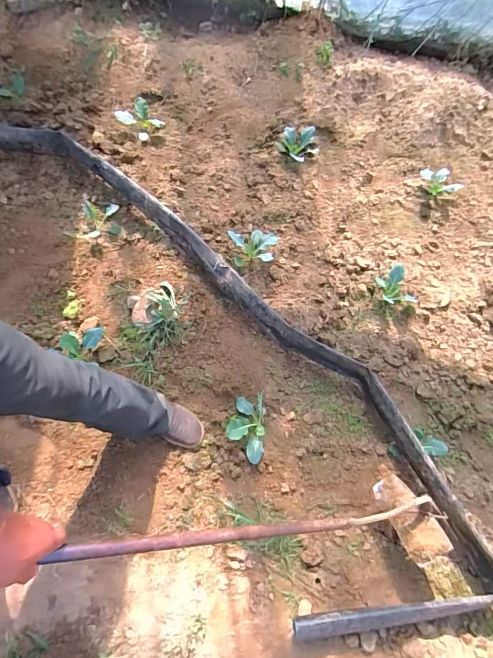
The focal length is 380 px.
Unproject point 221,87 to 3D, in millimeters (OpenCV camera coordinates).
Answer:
(-109, -1062, 1672)

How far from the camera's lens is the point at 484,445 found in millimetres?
1218

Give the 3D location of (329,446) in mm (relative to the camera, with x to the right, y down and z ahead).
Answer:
(262, 371, 1202)

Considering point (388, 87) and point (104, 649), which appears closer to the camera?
point (104, 649)

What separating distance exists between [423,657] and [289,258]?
1232 millimetres

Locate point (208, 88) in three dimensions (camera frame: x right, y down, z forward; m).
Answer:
(-0.169, -1.061, 1.678)

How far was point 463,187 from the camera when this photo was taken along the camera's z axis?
5.050 feet

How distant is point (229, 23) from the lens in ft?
5.76

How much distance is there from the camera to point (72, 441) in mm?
1175

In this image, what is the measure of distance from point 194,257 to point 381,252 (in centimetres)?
71.0

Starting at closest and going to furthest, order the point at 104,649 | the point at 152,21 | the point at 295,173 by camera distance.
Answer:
1. the point at 104,649
2. the point at 295,173
3. the point at 152,21

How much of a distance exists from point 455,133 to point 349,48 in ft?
2.02

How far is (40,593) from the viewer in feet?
3.22

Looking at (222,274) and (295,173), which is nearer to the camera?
(222,274)

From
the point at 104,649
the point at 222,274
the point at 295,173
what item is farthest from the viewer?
the point at 295,173

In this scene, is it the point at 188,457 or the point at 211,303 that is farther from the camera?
the point at 211,303

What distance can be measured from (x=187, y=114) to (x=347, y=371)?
4.308ft

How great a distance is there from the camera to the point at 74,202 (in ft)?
4.93

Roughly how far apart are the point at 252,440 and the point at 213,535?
529 millimetres

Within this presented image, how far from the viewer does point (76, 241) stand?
1.46m

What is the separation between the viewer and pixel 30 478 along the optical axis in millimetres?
1124

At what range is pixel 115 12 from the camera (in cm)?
181.3

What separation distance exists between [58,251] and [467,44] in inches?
73.21
